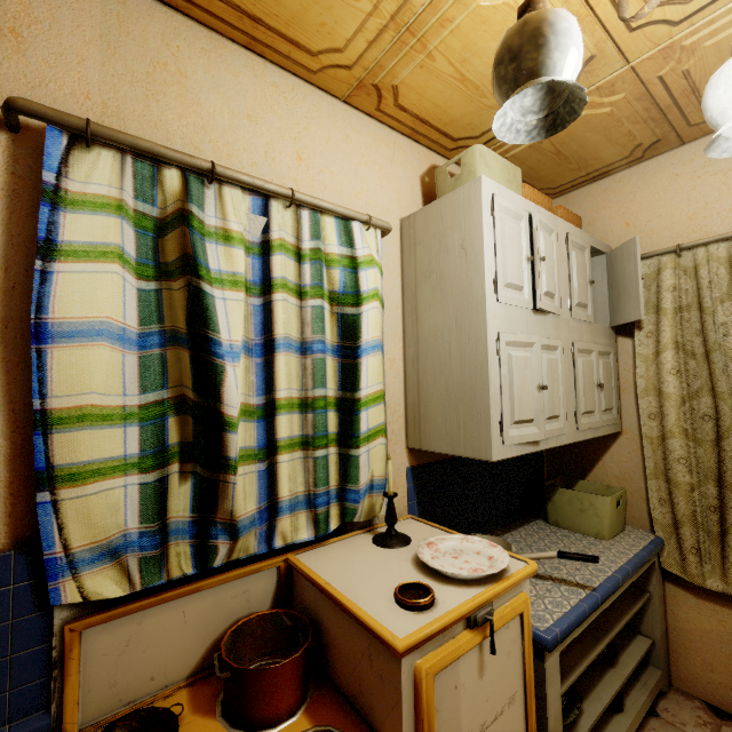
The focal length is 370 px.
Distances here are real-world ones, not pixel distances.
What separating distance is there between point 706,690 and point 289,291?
2.86 meters

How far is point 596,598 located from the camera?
1.42 metres

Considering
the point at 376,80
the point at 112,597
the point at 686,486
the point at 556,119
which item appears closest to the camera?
the point at 556,119

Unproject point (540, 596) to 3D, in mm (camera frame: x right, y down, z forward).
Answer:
(684, 903, 1435)

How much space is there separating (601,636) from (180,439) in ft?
6.41

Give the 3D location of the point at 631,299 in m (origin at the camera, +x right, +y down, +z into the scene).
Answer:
(1.43, -0.36, 1.97)

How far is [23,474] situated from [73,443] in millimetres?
154

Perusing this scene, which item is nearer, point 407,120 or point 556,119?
point 556,119

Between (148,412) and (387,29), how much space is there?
1.54m

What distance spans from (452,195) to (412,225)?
25cm

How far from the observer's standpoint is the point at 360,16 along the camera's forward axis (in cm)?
127

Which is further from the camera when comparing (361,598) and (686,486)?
(686,486)

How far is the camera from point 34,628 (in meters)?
0.92

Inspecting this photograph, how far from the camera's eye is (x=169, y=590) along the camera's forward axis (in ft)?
3.54

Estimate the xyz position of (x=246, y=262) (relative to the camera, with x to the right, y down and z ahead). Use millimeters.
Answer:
(-426, -369, 1305)

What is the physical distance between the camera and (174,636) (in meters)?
1.08

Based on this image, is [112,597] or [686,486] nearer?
[112,597]

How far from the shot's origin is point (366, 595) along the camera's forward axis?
105 centimetres

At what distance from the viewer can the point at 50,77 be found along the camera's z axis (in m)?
1.02

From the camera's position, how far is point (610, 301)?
7.08ft

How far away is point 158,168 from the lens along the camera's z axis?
43.9 inches

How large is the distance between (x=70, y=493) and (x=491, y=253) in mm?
1555

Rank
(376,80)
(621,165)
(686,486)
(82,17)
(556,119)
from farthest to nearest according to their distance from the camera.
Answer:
(621,165) > (686,486) > (376,80) > (82,17) > (556,119)
